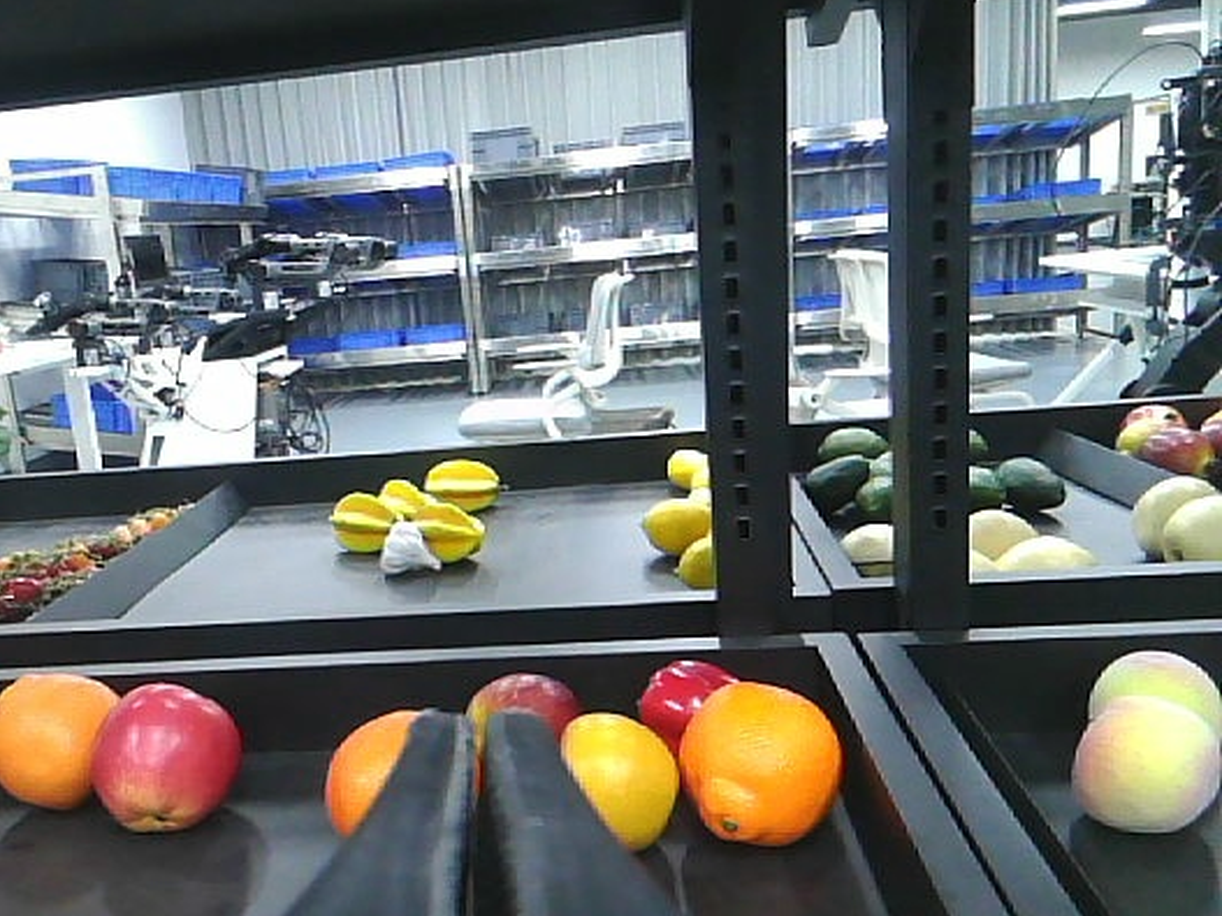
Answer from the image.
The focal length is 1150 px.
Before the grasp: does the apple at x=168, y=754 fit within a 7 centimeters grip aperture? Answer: Nope.
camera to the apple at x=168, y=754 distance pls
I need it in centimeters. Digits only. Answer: 73.0
